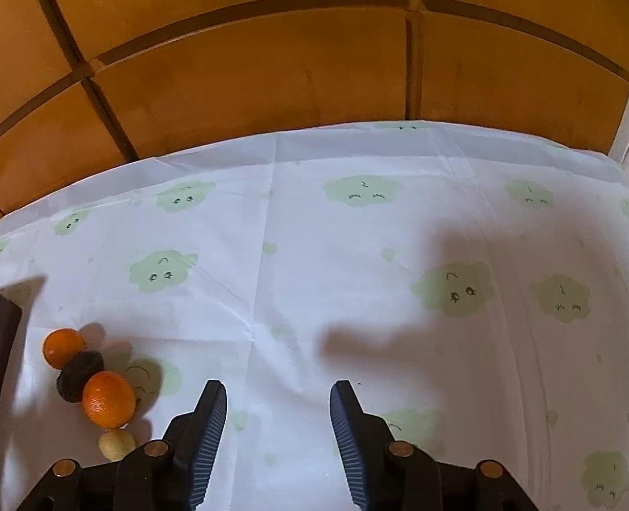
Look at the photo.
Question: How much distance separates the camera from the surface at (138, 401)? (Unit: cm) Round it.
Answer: Roughly 18 centimeters

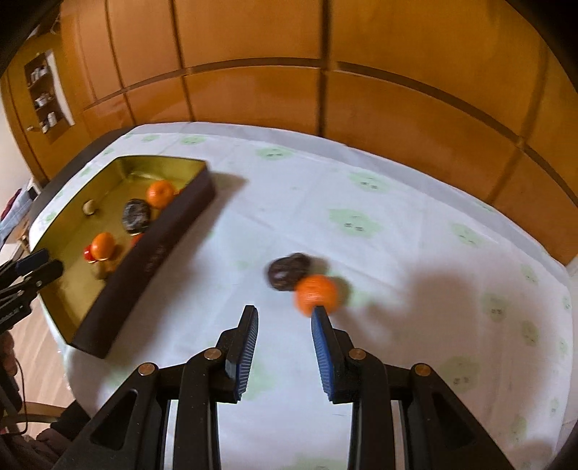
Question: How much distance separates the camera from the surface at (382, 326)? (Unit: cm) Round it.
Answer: Roughly 20 centimeters

